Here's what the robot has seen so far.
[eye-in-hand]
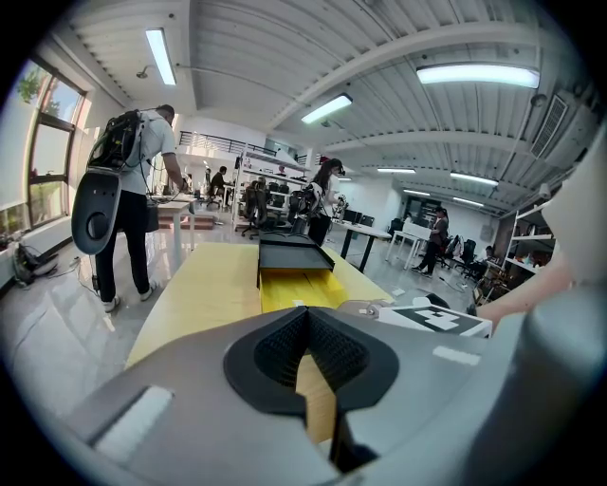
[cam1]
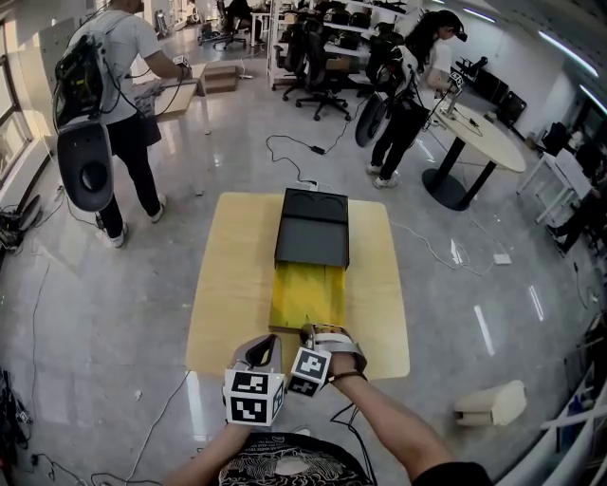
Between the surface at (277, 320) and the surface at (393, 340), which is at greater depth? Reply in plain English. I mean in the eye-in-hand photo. I'd go with the surface at (277, 320).
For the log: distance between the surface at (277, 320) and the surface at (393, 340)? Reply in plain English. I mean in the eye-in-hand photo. Roughly 53mm.
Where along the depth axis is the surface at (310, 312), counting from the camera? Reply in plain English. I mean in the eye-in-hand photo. Roughly 76mm.
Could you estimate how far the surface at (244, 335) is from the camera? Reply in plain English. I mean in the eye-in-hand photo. The surface at (244, 335) sits about 51mm away.
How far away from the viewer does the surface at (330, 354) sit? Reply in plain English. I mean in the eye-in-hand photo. Approximately 60mm.
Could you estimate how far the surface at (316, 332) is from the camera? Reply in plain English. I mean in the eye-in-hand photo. 73mm, roughly.
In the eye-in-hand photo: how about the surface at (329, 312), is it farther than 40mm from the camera Yes
